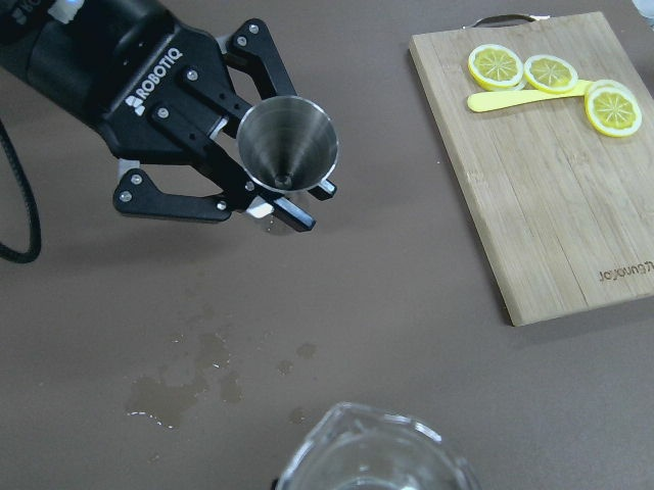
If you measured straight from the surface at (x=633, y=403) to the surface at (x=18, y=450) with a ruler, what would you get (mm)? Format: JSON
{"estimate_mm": 492}
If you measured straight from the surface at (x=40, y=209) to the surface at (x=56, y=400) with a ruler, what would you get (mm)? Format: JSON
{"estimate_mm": 173}
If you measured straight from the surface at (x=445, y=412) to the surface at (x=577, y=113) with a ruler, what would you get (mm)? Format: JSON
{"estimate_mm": 337}
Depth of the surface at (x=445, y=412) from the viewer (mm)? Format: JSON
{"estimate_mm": 384}
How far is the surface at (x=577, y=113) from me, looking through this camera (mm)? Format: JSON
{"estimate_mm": 491}
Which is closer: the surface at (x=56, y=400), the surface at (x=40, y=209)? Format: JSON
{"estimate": "surface at (x=56, y=400)"}
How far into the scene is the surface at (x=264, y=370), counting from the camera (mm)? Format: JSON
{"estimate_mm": 388}
